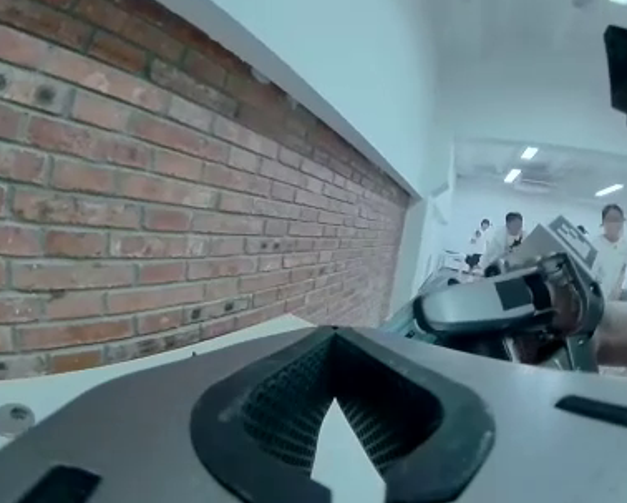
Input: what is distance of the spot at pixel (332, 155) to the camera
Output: Approx. 0.976 meters.
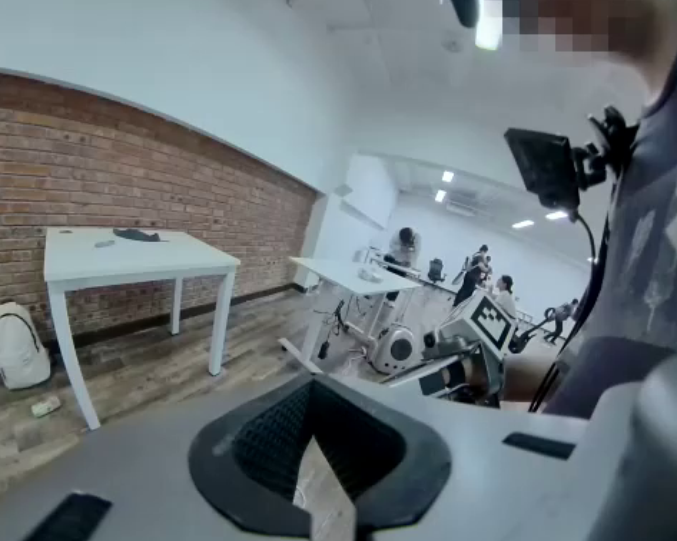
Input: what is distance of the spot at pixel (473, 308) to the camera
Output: Approx. 0.233 meters.
